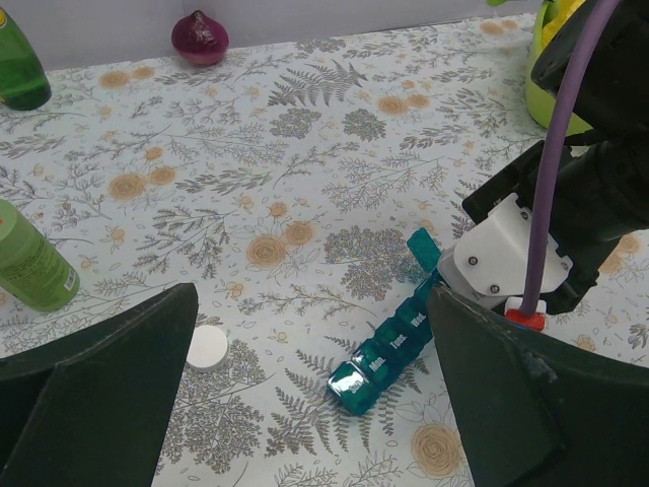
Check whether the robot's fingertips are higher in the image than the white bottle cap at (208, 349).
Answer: Yes.
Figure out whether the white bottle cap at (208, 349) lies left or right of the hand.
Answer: Left.
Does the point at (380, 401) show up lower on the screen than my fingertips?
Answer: Yes.
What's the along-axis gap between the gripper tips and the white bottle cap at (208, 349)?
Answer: ~69 millimetres.
